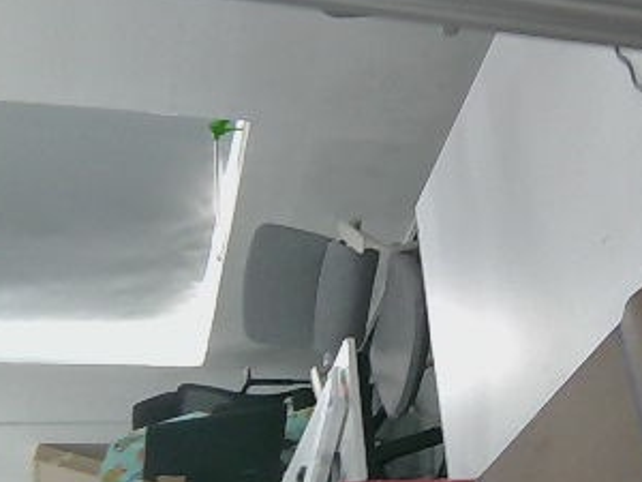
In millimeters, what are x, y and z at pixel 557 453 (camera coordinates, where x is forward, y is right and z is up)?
(1020, 249, -224)

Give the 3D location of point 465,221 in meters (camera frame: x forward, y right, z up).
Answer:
(1.644, 0.241, 0.033)

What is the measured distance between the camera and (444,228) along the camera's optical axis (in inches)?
69.14

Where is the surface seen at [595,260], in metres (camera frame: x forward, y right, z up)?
(1.179, 0.335, -0.023)

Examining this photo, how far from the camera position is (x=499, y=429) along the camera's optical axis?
1.440 metres

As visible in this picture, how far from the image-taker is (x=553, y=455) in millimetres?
1032

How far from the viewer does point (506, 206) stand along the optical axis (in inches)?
57.78

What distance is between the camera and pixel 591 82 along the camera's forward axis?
1218 millimetres

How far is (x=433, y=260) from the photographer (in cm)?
180.1

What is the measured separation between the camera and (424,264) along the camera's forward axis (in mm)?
1843

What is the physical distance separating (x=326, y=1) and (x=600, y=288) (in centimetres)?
74.8

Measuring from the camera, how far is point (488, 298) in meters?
1.514

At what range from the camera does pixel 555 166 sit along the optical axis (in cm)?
130.6
